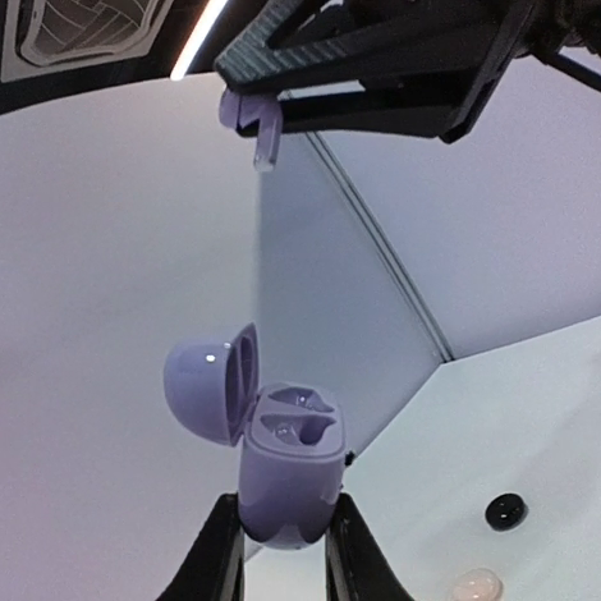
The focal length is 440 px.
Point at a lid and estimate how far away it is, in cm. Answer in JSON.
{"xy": [211, 371], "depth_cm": 8.4}
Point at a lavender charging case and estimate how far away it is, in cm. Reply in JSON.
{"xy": [288, 425], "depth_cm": 9.1}
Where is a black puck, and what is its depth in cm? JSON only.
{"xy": [507, 512], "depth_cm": 41.4}
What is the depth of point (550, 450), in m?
0.477
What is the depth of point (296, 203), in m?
0.997
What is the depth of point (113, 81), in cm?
253.3
